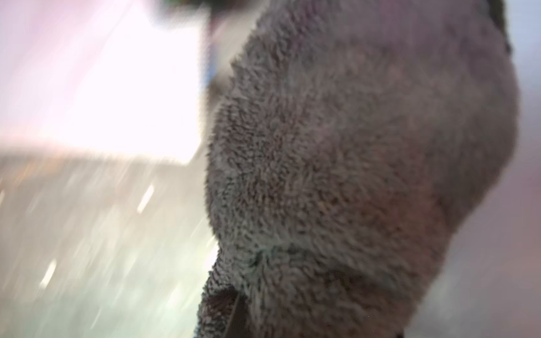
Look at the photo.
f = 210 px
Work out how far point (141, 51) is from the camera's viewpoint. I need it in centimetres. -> Close to 13 centimetres.
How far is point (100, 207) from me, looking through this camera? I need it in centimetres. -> Depth: 14 centimetres.
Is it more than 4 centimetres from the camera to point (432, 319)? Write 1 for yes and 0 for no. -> 1
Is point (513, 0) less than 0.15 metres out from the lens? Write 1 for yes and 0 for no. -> 1
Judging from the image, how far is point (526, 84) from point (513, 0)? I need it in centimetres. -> roughly 3 centimetres
